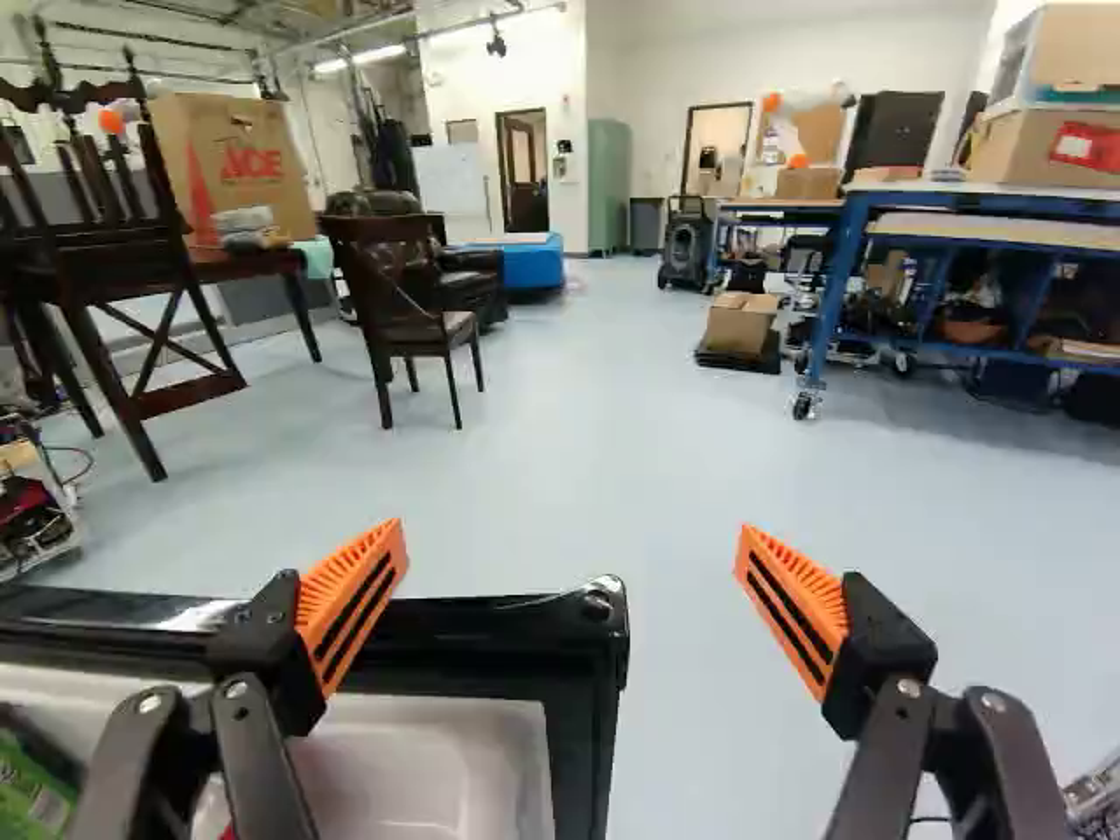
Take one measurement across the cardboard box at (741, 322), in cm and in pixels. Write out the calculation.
Real span ≈ 37.2 cm
Edge pixels: (709, 318), (768, 326)
Span in the image = √((768 - 709)² + (326 - 318)²) = 60 px
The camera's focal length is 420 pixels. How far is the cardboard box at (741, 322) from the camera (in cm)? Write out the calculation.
Depth = focal length · real span / span in the image = 420 · 37.2 / 60 = 260.4 cm
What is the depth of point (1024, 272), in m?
1.714
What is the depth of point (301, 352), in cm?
298.8
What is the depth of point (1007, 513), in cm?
143.8
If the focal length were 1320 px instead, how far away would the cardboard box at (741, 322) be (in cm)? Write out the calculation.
Depth = focal length · real span / span in the image = 1320 · 37.2 / 60 = 818.4 cm
